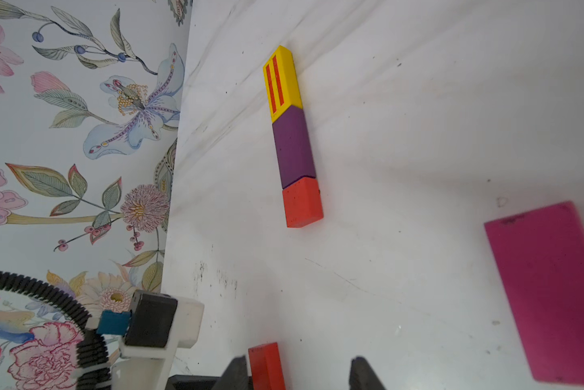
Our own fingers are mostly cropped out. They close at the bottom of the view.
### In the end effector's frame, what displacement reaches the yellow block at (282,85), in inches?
Using the gripper's own axes, the move from the fingertips to the yellow block at (282,85) is 0.5 in left, 3.2 in up and 7.5 in forward.

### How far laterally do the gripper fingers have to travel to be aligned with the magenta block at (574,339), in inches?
Something like 3.9 in right.

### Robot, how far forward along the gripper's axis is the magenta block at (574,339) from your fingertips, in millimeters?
6 mm.

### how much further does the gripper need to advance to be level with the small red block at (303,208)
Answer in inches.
The small red block at (303,208) is 4.9 in ahead.

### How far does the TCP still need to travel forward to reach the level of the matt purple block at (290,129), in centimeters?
About 16.6 cm, forward only.

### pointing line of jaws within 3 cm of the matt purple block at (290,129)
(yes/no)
No.

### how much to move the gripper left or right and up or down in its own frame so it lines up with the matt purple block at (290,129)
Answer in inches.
The alignment correction needed for the matt purple block at (290,129) in the gripper's own frame is 0.3 in left and 2.1 in up.

